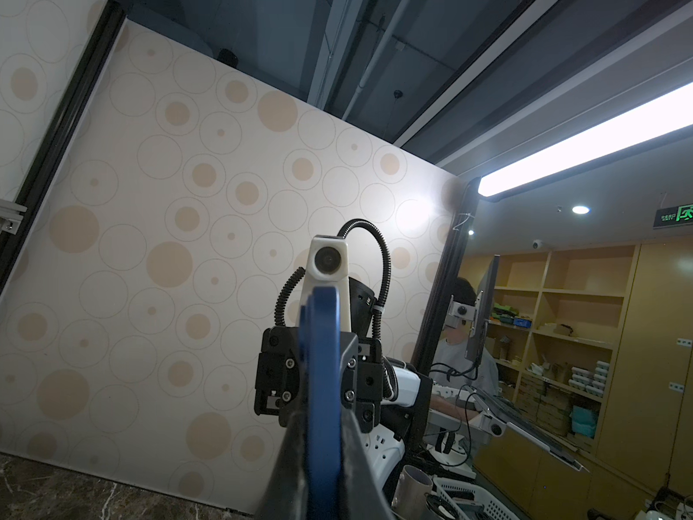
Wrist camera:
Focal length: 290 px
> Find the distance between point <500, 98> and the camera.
2.425 metres
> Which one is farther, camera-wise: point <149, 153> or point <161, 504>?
point <149, 153>
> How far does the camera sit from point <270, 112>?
0.738 metres
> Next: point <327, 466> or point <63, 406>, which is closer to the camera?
point <327, 466>
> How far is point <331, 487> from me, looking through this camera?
0.068 metres
